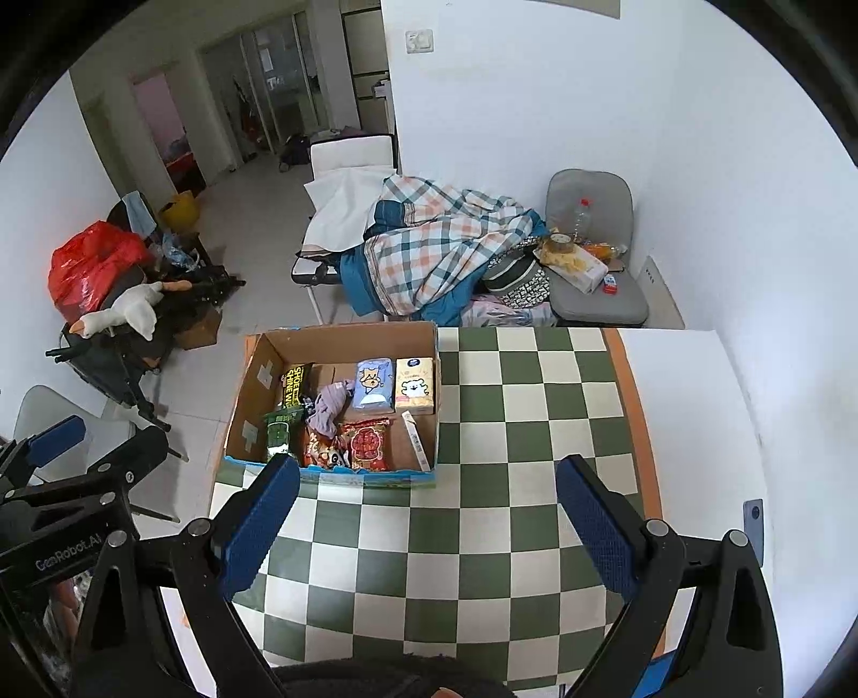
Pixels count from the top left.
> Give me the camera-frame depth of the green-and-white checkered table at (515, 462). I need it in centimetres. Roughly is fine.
50 centimetres
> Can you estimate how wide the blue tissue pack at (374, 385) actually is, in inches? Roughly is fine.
3 inches
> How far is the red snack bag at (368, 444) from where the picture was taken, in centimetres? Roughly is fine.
50 centimetres
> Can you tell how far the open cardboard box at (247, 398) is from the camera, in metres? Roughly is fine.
0.50 metres
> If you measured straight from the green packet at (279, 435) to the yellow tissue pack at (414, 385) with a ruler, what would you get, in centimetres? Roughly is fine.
24 centimetres
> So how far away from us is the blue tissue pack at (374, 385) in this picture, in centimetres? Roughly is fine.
56 centimetres
